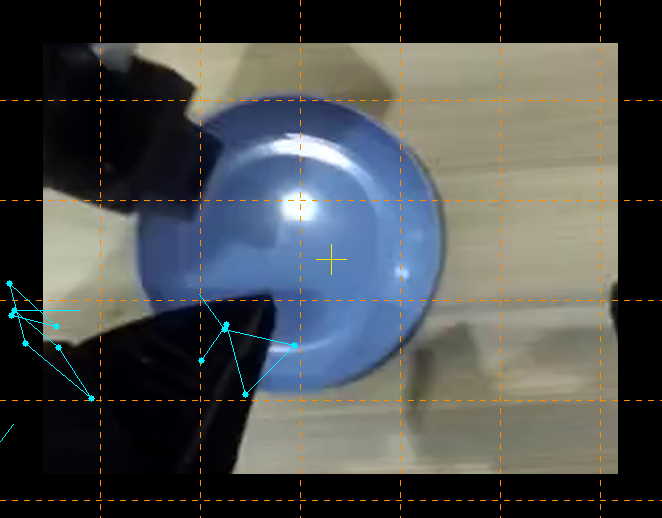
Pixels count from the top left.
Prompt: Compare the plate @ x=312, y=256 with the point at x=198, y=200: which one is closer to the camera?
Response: the point at x=198, y=200

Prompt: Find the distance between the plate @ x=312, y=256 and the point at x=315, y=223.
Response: approx. 2 cm

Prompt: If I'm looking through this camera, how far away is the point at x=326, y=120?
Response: approx. 46 cm

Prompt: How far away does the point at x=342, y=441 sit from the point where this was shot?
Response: approx. 48 cm

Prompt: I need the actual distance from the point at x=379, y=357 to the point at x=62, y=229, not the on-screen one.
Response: approx. 23 cm

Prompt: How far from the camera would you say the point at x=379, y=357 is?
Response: approx. 46 cm

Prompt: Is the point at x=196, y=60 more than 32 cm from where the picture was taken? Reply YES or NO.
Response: YES

